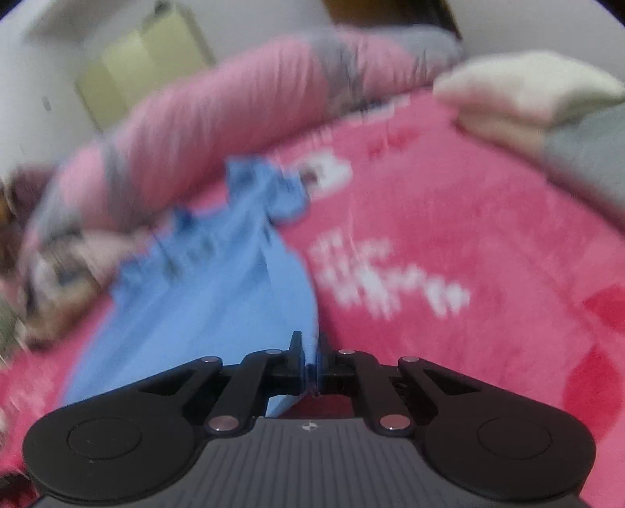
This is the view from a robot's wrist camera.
Who's farther from the camera here, pixel (88, 228) or pixel (303, 19)?
pixel (303, 19)
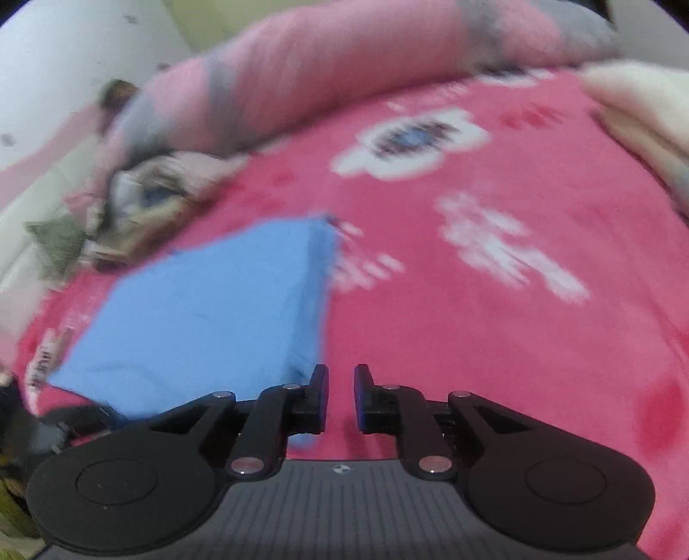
Who's farther from the camera here, pixel (262, 63) or pixel (588, 185)?
pixel (262, 63)
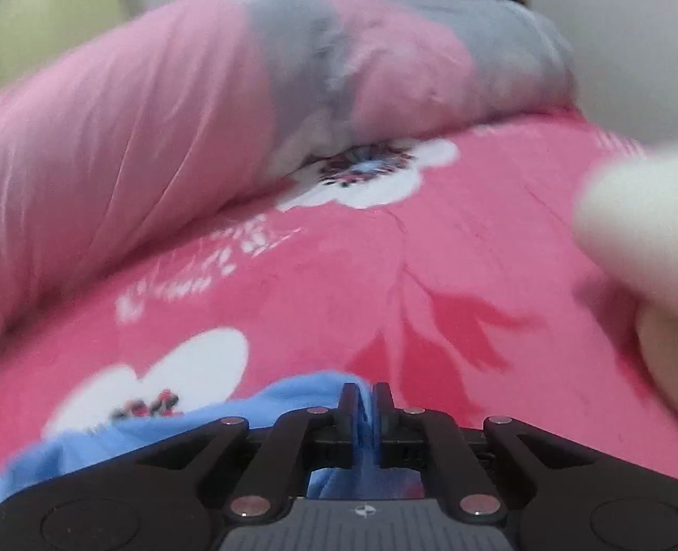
Who's farther from the camera here, pixel (266, 176) or pixel (34, 377)?
pixel (266, 176)
